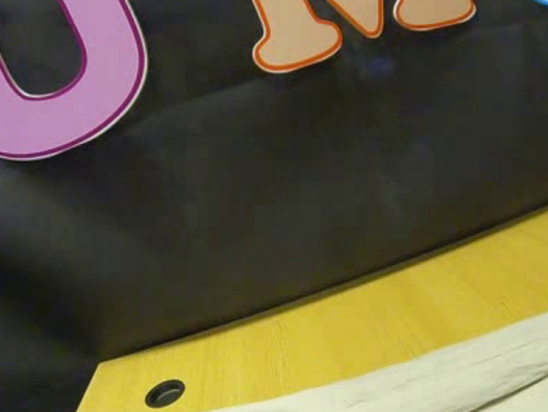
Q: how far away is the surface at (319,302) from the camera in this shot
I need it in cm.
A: 57 cm
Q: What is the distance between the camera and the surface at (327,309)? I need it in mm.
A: 550 mm
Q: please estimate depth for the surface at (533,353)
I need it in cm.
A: 32 cm
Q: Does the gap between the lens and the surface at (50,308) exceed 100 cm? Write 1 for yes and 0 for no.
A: 0
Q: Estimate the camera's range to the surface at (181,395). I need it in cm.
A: 46 cm
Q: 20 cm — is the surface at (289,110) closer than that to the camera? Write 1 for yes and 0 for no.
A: 0
